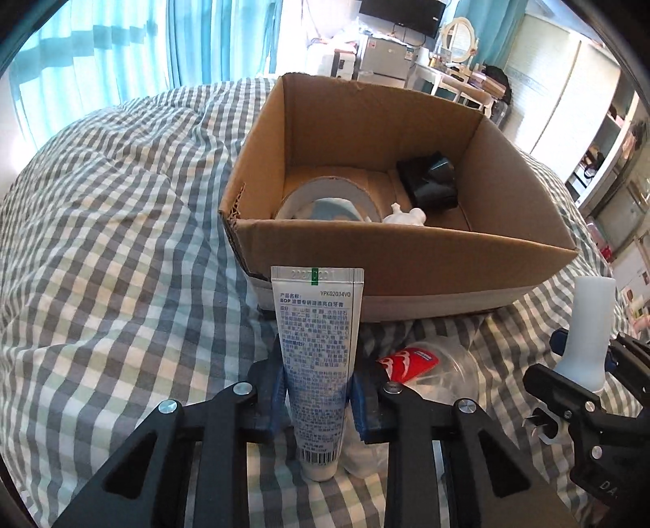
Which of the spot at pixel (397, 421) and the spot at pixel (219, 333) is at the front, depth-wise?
spot at pixel (397, 421)
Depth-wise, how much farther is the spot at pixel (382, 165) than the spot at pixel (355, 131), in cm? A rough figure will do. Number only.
4
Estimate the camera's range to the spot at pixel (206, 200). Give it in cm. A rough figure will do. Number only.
22
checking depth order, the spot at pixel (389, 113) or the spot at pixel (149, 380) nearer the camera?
spot at pixel (149, 380)
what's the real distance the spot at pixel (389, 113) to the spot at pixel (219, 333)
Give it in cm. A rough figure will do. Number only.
25
